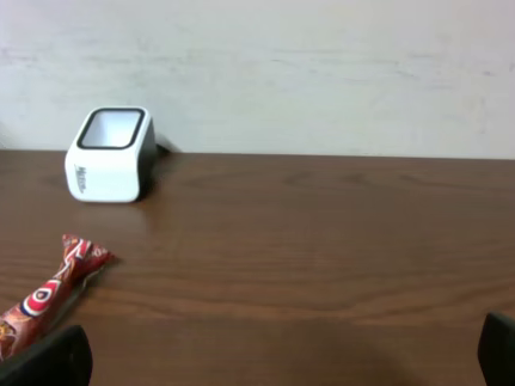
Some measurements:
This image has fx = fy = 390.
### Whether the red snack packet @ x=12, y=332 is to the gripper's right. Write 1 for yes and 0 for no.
0

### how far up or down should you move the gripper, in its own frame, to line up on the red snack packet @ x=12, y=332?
0.114 meters down

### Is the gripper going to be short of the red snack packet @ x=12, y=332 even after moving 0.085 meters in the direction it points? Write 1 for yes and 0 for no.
1

